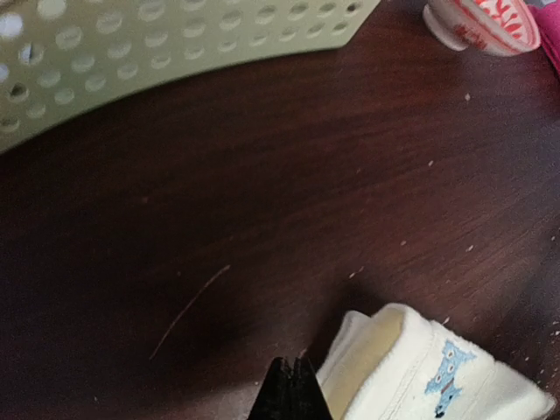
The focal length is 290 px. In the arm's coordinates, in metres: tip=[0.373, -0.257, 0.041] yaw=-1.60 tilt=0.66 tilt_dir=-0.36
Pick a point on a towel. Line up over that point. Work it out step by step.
Towel: pixel (395, 367)
Where the gripper would land: (273, 351)
Gap right in the picture ≈ 0.046 m
Gap up in the picture ≈ -0.006 m
Picture right, in the arm's axes = (cos(yaw), sin(yaw)) = (cos(-1.60), sin(-1.60)) = (-0.029, -1.000)
Picture up, in the arm's axes = (-sin(yaw), cos(yaw)) = (1.000, -0.029)
Move = gap right × picture right + gap up × picture up = 0.046 × (-0.029, -1.000) + (-0.006) × (1.000, -0.029) = (-0.007, -0.046) m
Target = tip + move = (0.373, -0.257) + (-0.007, -0.046) = (0.366, -0.303) m
Length of the move = √((-0.007)² + (-0.046)²) = 0.047 m
Lined up already (within 0.02 m)? 0.047 ≥ 0.02, so no
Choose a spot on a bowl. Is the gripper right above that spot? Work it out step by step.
Bowl: pixel (500, 26)
Where the gripper would land: (273, 351)
Gap right in the picture ≈ 0.126 m
Gap up in the picture ≈ 0.176 m
Picture right, in the arm's axes = (cos(yaw), sin(yaw)) = (cos(-1.60), sin(-1.60)) = (-0.029, -1.000)
Picture up, in the arm's axes = (-sin(yaw), cos(yaw)) = (1.000, -0.029)
Move = gap right × picture right + gap up × picture up = 0.126 × (-0.029, -1.000) + 0.176 × (1.000, -0.029) = (0.172, -0.131) m
Target = tip + move = (0.373, -0.257) + (0.172, -0.131) = (0.545, -0.388) m
Length of the move = √(0.172² + (-0.131)²) = 0.216 m
Lined up (within 0.02 m)? 0.216 ≥ 0.02, so no
